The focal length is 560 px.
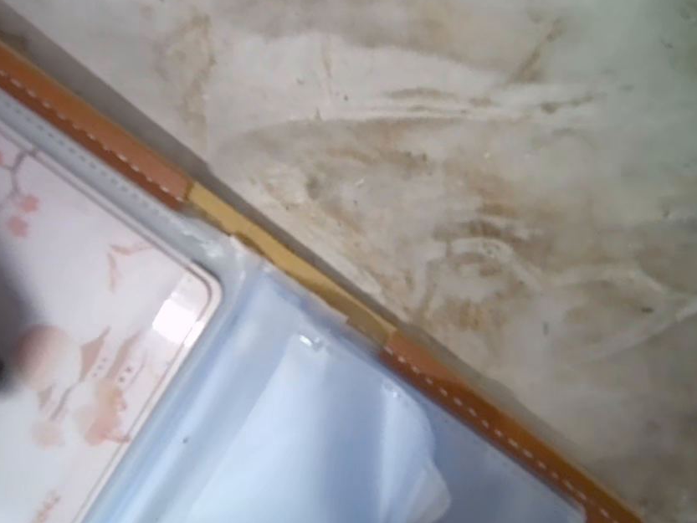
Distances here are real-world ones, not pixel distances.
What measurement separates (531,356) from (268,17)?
74mm

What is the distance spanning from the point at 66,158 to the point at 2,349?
36 millimetres

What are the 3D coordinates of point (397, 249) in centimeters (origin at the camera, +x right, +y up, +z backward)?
(0.9, 0.2, -10.2)

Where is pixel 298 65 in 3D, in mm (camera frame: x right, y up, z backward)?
(-8, 33, -100)

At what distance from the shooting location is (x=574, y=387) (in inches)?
3.95

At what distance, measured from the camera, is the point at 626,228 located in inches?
3.73

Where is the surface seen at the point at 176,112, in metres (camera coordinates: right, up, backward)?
(-0.031, 0.026, -0.105)

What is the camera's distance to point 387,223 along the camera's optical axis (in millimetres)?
102

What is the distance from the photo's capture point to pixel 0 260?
0.109m

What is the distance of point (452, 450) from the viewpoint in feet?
0.338

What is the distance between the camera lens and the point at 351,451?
10.5 centimetres

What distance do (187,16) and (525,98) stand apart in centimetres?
6.2

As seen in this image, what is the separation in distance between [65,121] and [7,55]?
0.015m

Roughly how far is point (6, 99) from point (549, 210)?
0.098 meters

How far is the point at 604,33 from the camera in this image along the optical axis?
9.1 centimetres

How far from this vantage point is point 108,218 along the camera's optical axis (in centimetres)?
10.5

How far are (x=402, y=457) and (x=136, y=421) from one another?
50 mm

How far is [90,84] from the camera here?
0.107 metres
